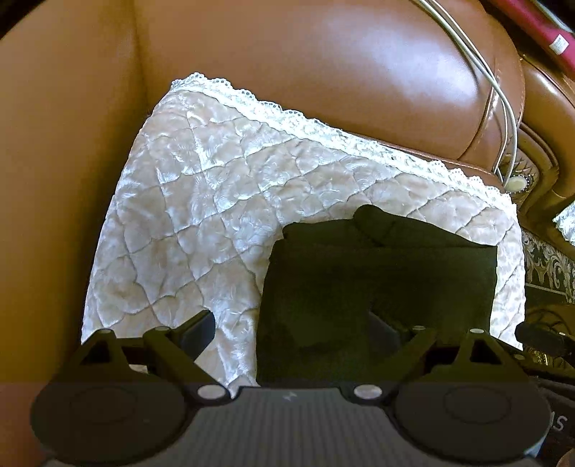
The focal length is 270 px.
Is the spot at pixel (285,392) set back farther from the camera than the spot at pixel (300,317)? True or false?
False
What's the difference between how far the spot at pixel (451,209) is and how far the spot at pixel (232,289) is from the camera?
Around 4.2 centimeters, I think.
Give me the depth of the spot at pixel (318,64).
Maybe 22.3 centimeters.
